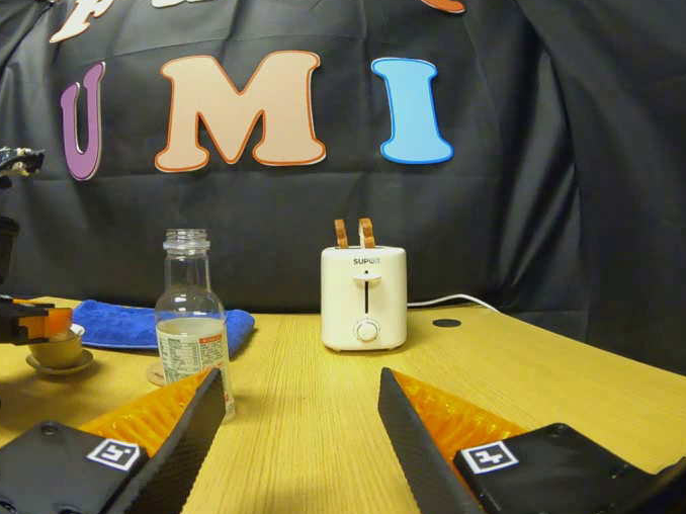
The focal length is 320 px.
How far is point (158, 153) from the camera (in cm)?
64.9
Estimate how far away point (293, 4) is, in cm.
65.2
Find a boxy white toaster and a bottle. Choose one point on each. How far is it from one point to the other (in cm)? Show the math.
Boxy white toaster: at (364, 269), depth ≈ 43.6 cm
Bottle: at (189, 317), depth ≈ 24.1 cm
Offset across the image ≈ 17.5 cm
Depth offset = 43.6 - 24.1 = 19.5 cm
Straight-line distance = sqrt(offset across the image^2 + depth offset^2) = sqrt(17.5^2 + 19.5^2) = 26.2 cm
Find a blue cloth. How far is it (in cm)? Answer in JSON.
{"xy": [117, 327], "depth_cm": 44.6}
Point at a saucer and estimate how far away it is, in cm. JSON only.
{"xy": [86, 355], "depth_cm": 32.5}
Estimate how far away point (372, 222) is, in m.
0.663
